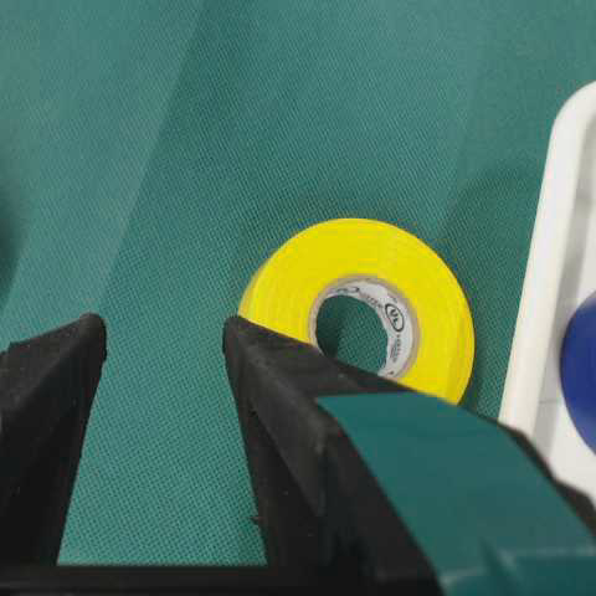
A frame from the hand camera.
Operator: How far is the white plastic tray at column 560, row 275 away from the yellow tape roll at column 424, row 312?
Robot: about 4.1 cm
